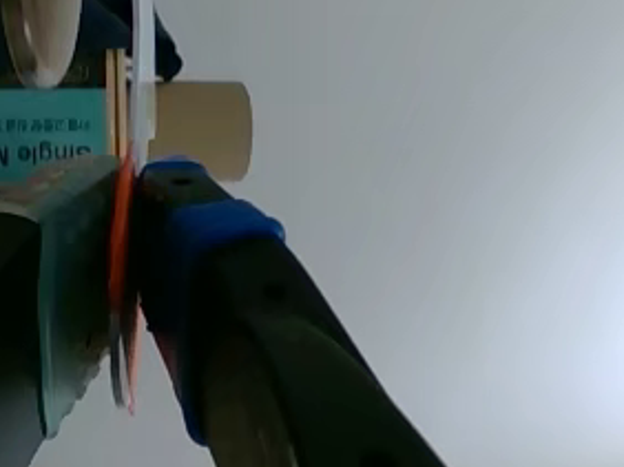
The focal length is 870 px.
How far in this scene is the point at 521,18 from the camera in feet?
3.685

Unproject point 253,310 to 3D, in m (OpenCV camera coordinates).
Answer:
(-0.006, 0.008, 0.089)

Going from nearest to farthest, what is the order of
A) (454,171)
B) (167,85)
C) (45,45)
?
(45,45)
(167,85)
(454,171)

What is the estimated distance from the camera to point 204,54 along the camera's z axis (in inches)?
44.06

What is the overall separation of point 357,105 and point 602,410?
1.021 meters

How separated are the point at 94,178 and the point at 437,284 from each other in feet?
4.733

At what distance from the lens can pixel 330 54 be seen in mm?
1139

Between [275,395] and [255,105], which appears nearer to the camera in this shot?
[275,395]

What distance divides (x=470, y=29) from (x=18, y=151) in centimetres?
72.2

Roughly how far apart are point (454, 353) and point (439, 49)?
73.3cm

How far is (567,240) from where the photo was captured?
57.58 inches

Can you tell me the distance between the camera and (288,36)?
1113 millimetres

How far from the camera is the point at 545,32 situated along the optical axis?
114.5 centimetres

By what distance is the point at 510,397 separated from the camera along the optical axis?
1.840 metres

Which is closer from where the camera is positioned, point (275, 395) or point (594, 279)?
point (275, 395)

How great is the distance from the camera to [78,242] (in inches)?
4.23

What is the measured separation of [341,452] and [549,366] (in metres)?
1.761

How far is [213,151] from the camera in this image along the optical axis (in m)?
0.639

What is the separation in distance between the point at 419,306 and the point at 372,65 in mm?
563

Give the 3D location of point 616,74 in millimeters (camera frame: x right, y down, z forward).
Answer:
(408, -217, 1207)

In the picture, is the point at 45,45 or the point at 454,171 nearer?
the point at 45,45

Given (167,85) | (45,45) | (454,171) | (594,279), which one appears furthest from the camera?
(594,279)

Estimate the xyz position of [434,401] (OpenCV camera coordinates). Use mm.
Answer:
(245, 340, 1837)
